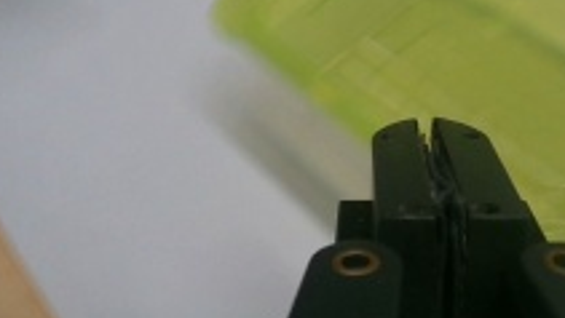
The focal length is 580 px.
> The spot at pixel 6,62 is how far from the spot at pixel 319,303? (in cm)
26.0 cm
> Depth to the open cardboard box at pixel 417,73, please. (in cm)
no open cardboard box in view
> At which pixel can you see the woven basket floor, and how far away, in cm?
no woven basket floor visible
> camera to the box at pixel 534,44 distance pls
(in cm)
21.4 cm
